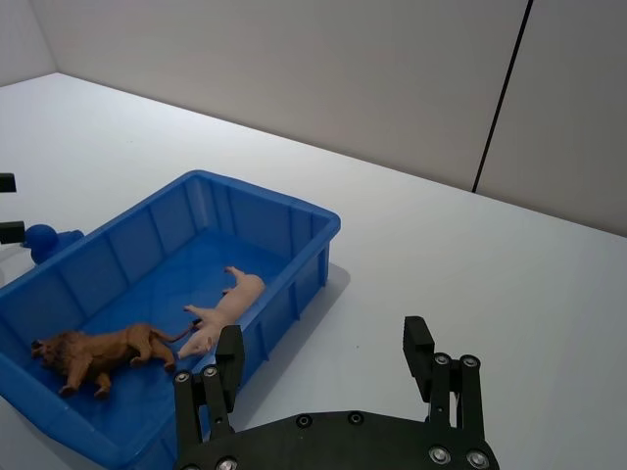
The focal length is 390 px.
Input: State how much farther from the camera the surface at [465, 222] is than the surface at [377, 368]. Give it in centimeters.
Output: Around 14.4 centimetres.
Input: quick q: the box at [235, 222] under 30 centimetres from the cam? Yes or no?
Output: No.
Input: The surface at [40, 215] and the surface at [60, 349]: which of them is farther from the lens?
Output: The surface at [40, 215].
Input: quick q: the surface at [168, 305] farther from cam than the surface at [501, 392]? Yes or no?
Output: Yes.
Input: What's the straight distance from the box at [235, 222] over to the surface at [501, 392], in centimeters?
Output: Around 28.7 centimetres.
